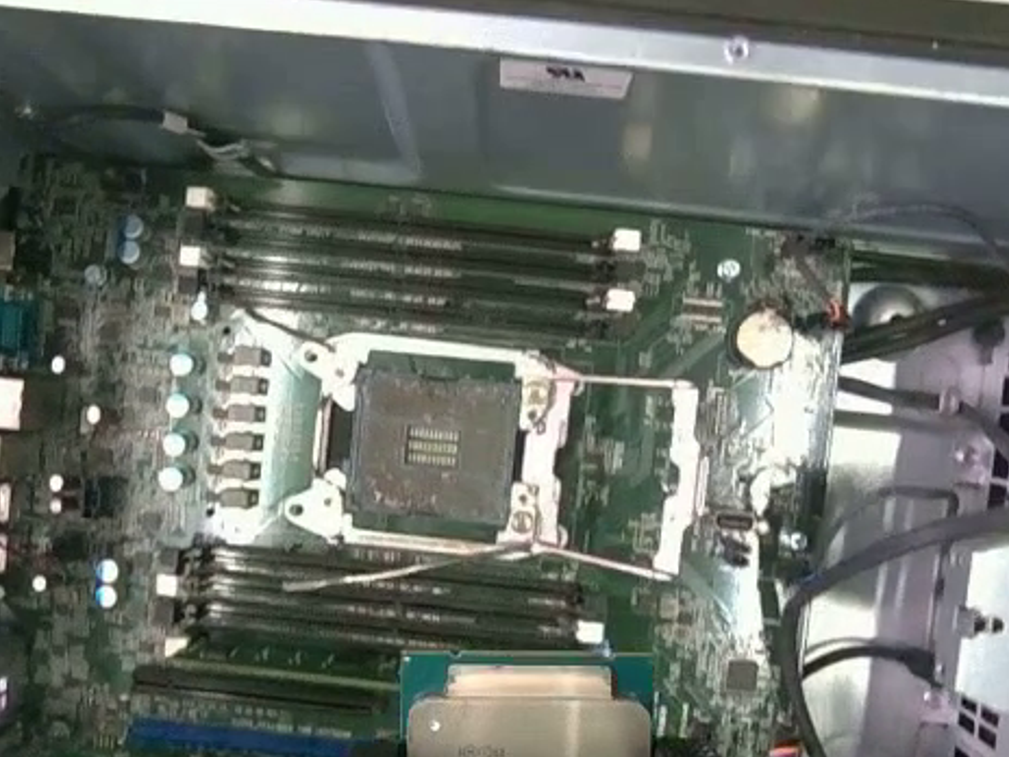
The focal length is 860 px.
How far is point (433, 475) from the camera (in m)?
0.313
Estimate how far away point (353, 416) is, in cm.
31.2
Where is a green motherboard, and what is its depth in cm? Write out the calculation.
Location: (253, 355)
Opposite edges: (11, 524), (775, 602)
Span in the image = √((775 - 11)² + (602 - 524)²) = 768 px
True span ≈ 28.0 cm
Distance from the camera = focal length · true span / span in the image = 860 · 28.0 / 768 = 31.4 cm
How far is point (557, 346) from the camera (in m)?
0.313
